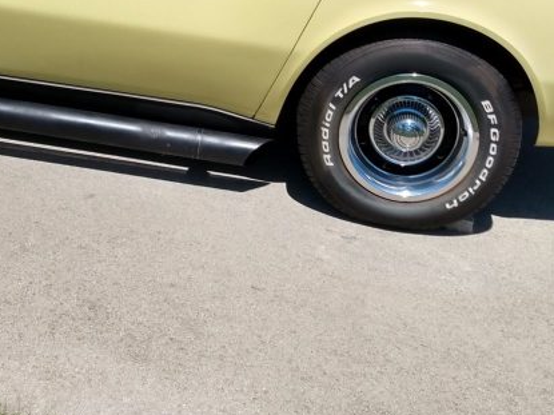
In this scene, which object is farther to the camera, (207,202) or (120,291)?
(207,202)

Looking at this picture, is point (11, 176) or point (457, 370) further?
point (11, 176)

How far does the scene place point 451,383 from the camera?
11.2 feet

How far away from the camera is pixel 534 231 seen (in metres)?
4.39

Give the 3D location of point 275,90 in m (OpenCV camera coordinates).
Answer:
(0.00, -0.42, 3.94)

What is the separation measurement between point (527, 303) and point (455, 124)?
2.18 feet

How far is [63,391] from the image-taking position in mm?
3053

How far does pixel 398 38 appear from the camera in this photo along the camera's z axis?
3894 mm

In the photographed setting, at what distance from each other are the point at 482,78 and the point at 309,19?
0.63 meters

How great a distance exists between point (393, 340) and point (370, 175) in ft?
2.54

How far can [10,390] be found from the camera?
3018 millimetres

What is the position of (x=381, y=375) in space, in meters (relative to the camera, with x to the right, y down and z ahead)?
(0.30, 0.49, 3.38)

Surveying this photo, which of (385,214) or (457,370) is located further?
(385,214)

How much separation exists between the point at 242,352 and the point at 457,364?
0.67m

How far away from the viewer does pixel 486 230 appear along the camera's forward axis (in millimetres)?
4327

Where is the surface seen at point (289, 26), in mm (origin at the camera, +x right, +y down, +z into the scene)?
(43, -635, 3824)

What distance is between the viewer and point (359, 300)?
3723 mm

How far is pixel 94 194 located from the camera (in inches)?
161

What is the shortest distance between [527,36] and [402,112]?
507 millimetres

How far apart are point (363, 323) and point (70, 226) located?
1070 mm

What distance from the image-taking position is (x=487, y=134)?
3.93 meters
